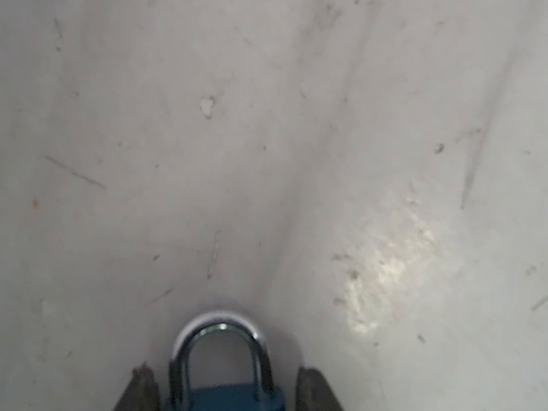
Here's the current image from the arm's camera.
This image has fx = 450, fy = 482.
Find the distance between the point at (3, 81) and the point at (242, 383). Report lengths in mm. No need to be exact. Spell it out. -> Seventy-eight millimetres
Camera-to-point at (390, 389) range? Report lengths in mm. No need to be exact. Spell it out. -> One hundred nine millimetres
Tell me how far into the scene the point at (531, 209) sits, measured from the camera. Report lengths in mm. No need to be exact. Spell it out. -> One hundred four millimetres
